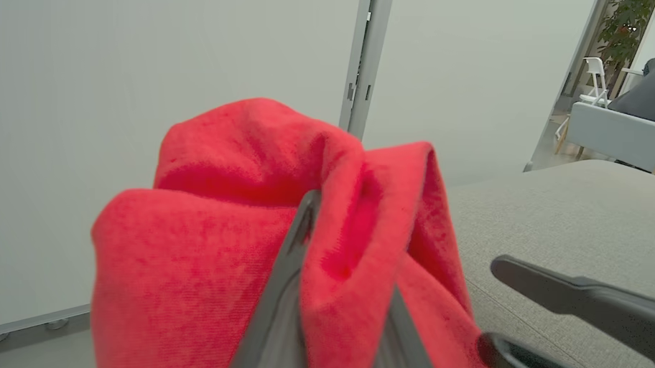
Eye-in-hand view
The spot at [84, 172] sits 0.526 m from the camera.
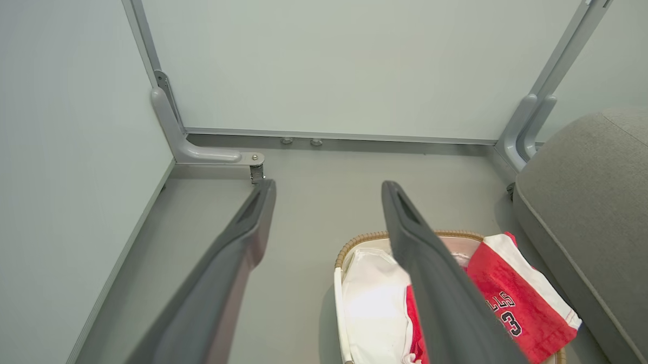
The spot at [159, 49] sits 0.561 m from the camera.
